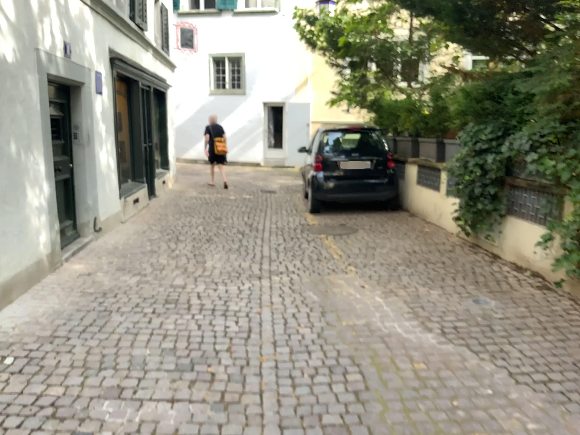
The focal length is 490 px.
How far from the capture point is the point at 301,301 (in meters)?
4.16

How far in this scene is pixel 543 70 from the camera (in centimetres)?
430

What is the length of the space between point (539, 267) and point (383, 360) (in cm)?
273

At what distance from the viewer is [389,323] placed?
363 cm

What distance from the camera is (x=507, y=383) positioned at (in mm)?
2779

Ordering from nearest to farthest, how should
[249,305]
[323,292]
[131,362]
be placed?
[131,362]
[249,305]
[323,292]

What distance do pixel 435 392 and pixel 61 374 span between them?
83.2 inches

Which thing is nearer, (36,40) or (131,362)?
(131,362)

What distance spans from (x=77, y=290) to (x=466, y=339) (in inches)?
126

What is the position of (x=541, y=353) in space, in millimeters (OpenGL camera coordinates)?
(1647, -872, -3131)

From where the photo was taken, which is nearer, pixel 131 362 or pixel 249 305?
pixel 131 362

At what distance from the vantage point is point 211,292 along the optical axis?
4348 mm

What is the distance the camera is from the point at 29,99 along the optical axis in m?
4.23

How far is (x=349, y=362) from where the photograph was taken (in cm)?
304

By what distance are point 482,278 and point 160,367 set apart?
3.20 metres

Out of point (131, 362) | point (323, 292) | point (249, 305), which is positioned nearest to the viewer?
point (131, 362)

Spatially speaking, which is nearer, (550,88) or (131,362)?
(131,362)

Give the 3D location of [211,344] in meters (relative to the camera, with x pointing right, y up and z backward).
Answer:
(-0.50, -0.85, -3.28)

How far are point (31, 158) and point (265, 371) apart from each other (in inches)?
113

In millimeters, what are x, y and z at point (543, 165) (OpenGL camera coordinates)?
(2232, 452, -4207)

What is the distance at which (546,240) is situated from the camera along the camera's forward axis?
4539mm

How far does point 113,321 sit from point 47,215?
1.65 m

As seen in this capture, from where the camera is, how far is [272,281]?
15.5 ft
